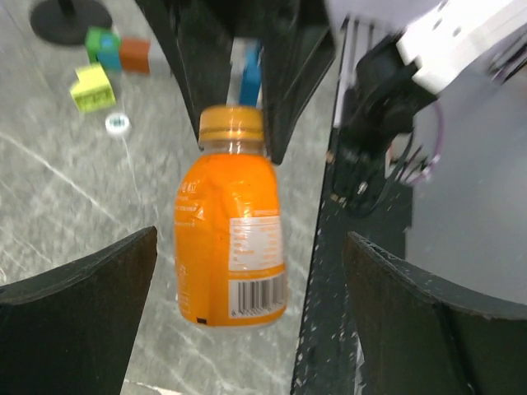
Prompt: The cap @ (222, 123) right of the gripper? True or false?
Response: False

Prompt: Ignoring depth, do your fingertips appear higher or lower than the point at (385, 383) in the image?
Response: Higher

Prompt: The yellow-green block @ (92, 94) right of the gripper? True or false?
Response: False

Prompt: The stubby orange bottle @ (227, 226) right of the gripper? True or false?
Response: False

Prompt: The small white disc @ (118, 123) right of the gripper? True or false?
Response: False

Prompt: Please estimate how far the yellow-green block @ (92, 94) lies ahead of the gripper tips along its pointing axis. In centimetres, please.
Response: Approx. 27.8 centimetres

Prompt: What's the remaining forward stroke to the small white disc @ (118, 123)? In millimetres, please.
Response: Approx. 248 millimetres

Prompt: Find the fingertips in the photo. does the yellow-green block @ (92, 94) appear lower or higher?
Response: Higher

